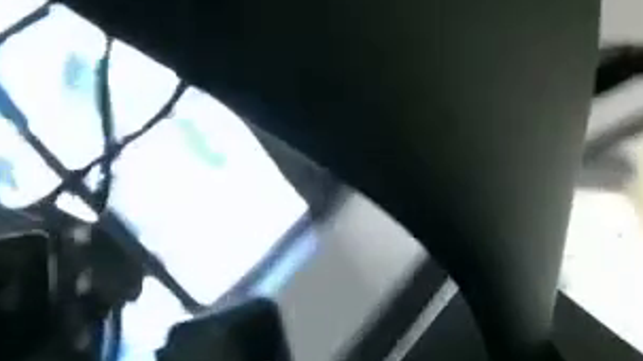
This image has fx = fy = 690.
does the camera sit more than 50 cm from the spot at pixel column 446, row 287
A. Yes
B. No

A. Yes

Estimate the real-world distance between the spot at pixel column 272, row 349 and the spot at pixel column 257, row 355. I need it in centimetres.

0.6 cm

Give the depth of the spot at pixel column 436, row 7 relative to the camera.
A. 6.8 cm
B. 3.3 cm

A. 6.8 cm

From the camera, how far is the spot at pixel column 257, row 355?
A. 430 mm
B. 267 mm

B. 267 mm

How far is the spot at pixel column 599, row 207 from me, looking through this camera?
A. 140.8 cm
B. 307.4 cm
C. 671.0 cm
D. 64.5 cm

B. 307.4 cm

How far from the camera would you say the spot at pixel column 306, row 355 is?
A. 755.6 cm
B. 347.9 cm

B. 347.9 cm

